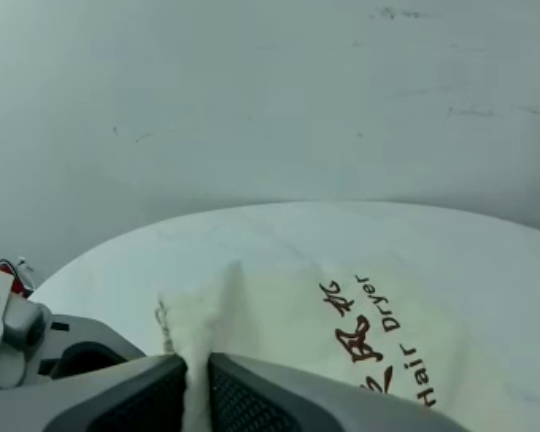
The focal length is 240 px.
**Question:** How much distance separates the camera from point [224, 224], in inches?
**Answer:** ~17.6in.

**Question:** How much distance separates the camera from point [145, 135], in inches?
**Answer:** ~18.3in.

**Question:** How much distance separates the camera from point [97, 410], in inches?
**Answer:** ~1.7in.

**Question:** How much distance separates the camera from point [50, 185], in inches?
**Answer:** ~23.1in.

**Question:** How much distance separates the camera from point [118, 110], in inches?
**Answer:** ~17.3in.

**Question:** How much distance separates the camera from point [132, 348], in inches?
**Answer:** ~5.9in.

